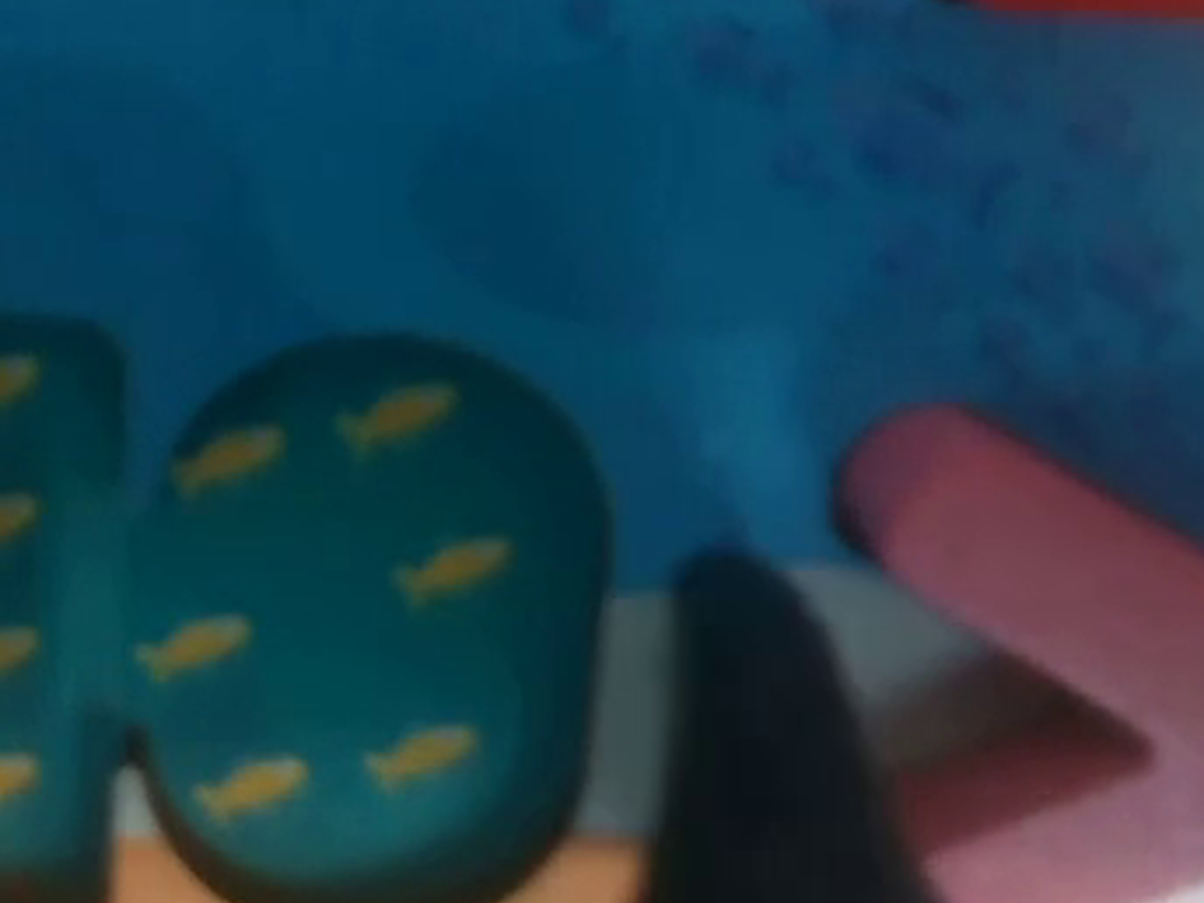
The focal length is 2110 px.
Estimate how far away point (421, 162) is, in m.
0.113
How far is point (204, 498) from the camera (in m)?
0.120
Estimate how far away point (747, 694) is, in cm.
9.9
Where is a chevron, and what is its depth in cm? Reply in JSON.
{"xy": [1149, 659], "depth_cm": 11.6}
